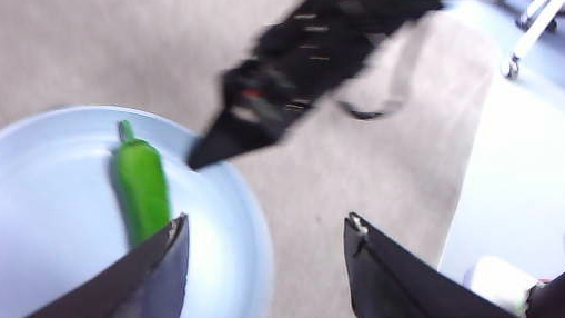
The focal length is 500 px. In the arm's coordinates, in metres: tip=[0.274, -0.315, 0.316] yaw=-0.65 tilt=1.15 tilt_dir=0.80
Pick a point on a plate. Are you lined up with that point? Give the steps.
Plate: at (6, 230)
Going straight down, the gripper lands: below the image
Error right in the image ~ -0.115 m
Error up in the image ~ 0.101 m
Image right, in the arm's axes = (cos(yaw), sin(yaw)) = (cos(-0.65), sin(-0.65)) = (0.796, -0.605)
Image up, in the arm's axes = (-sin(yaw), cos(yaw)) = (0.605, 0.796)
Move = error right * image right + error up * image up = -0.115 * (0.796, -0.605) + 0.101 * (0.605, 0.796) = (-0.030, 0.150) m
Goal = tip + move = (0.274, -0.315) + (-0.030, 0.150) = (0.244, -0.165) m
Distance to move = sqrt((-0.030)**2 + 0.150**2) = 0.153 m
Lined up (within 0.02 m)? 0.153 >= 0.02, so no
